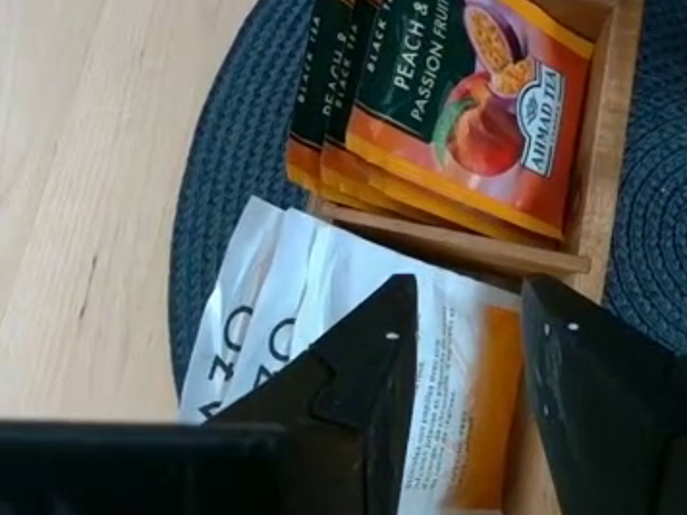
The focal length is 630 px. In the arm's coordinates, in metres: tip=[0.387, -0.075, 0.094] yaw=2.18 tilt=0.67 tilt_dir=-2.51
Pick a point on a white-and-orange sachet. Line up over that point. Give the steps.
White-and-orange sachet: pixel (440, 421)
Where the gripper would land: (442, 335)
Gap right in the picture ~ 0.000 m
Gap up in the picture ~ -0.022 m
Picture right, in the arm's axes = (cos(yaw), sin(yaw)) = (cos(2.18), sin(2.18)) = (-0.572, 0.820)
Picture up, in the arm's axes = (-sin(yaw), cos(yaw)) = (-0.820, -0.572)
Move = gap right * picture right + gap up * picture up = 0.000 * (-0.572, 0.820) + (-0.022) * (-0.820, -0.572) = (0.018, 0.013) m
New position = tip + move = (0.387, -0.075) + (0.018, 0.013) = (0.405, -0.062) m
Distance to move = sqrt(0.018**2 + 0.013**2) = 0.022 m
Already lined up (within 0.02 m)? 0.022 >= 0.02, so no
